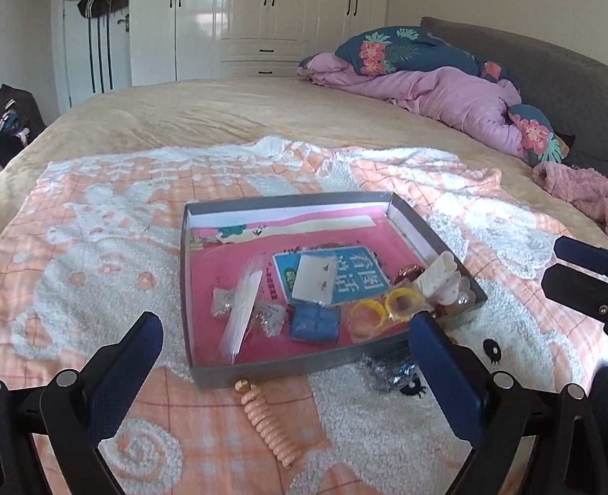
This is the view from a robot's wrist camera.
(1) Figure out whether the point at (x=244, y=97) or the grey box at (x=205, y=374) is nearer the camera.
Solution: the grey box at (x=205, y=374)
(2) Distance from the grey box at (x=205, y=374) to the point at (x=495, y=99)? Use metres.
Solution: approximately 1.31 m
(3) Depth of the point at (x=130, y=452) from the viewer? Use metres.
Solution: approximately 0.16 m
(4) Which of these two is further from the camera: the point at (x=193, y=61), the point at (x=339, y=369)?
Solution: the point at (x=193, y=61)
